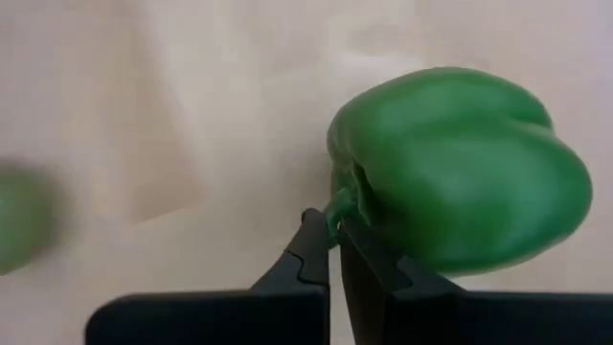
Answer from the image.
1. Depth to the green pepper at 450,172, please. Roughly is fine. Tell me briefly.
Looking through the camera, the green pepper at 450,172 is about 4 inches away.
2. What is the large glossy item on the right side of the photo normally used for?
It is normally eaten as a vegetable, either raw or cooked.
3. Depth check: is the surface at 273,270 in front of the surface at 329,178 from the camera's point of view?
Yes
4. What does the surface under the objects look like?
A pale, light-coloured flat surface
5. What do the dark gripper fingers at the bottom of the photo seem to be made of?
Black plastic or metal
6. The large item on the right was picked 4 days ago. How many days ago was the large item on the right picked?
It was picked 4 days ago.
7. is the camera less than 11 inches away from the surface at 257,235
Yes
